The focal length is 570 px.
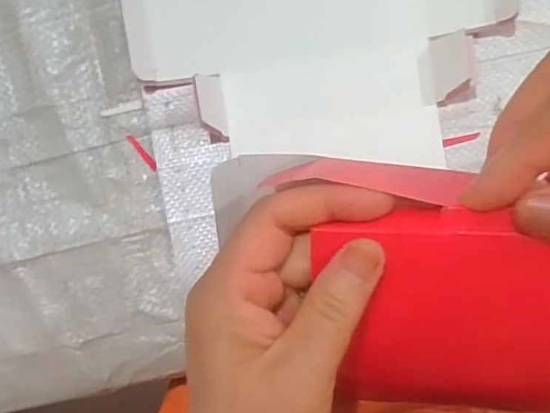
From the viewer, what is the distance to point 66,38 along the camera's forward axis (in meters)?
0.362

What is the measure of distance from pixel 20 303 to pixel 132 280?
0.248 ft

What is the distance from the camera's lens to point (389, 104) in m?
0.356

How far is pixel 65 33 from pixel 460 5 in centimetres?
24.1

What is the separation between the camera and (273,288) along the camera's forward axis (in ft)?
0.719

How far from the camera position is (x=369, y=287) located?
207 millimetres

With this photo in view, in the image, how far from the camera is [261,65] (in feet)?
1.193

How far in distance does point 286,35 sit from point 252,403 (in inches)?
9.61

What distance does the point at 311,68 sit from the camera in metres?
0.366

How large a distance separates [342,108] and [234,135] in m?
0.069

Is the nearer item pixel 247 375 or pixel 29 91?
pixel 247 375

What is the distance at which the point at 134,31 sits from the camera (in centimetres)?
34.1

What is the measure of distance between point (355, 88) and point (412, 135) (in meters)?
0.047

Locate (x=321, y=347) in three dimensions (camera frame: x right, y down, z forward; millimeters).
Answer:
(16, 50, 199)

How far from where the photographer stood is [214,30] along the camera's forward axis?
359 millimetres

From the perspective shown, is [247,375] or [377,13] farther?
[377,13]

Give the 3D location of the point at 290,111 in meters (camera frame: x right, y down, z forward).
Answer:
(0.009, -0.059, 0.363)

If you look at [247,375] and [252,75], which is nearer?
[247,375]

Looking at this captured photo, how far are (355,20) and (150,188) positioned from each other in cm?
16.6

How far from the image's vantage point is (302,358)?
0.198m

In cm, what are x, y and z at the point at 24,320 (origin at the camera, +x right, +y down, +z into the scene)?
(-16.5, 7.5, 36.4)
